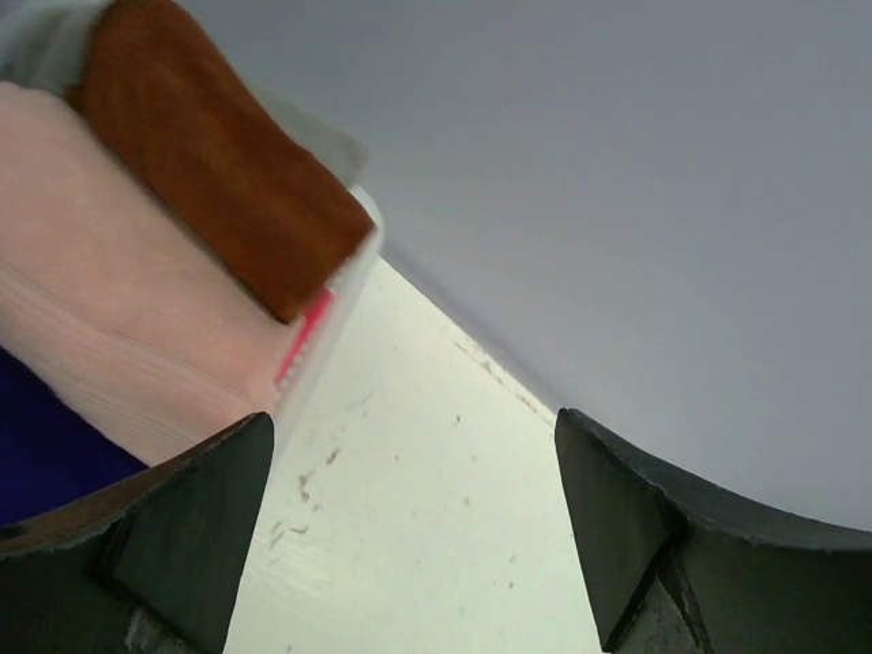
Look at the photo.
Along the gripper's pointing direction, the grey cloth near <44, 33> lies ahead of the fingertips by 23.7 centimeters.
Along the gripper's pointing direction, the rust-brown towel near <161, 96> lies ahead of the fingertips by 15.5 centimeters.
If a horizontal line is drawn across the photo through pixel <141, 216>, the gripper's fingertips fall below it.
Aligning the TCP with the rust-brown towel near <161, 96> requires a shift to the left.
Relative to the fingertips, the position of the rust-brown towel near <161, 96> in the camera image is higher.
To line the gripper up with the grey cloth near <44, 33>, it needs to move 21.1 centimeters to the left.
